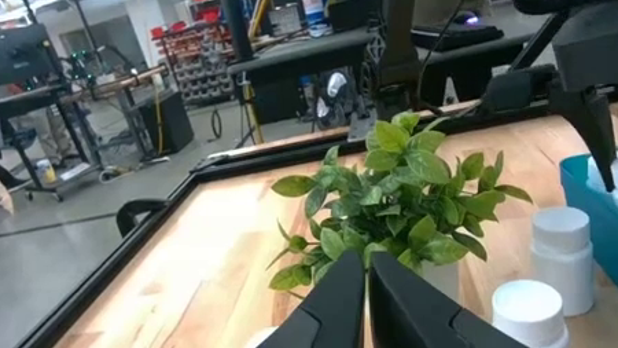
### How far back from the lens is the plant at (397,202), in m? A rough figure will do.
0.27 metres

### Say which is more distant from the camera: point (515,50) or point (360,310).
point (515,50)

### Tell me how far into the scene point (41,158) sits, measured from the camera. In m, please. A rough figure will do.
3.85 metres

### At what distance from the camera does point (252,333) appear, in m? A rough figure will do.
0.40 metres

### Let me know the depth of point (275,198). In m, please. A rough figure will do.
0.67 metres

